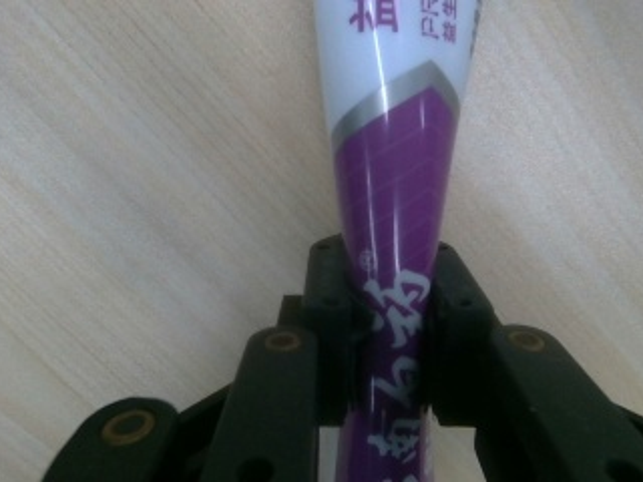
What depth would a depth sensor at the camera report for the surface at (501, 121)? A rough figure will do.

10 cm.

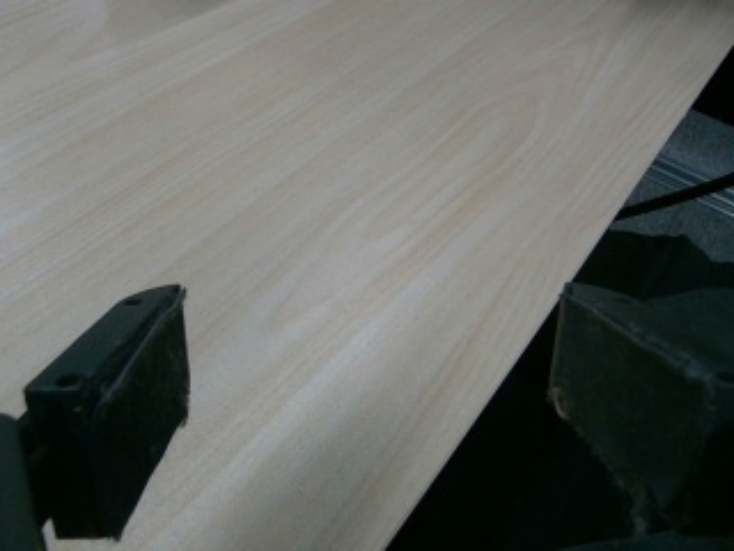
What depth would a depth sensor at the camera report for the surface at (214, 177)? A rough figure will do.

19 cm.

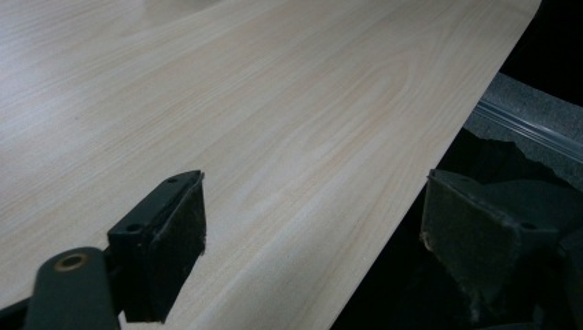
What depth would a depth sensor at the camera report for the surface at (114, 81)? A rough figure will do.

20 cm.

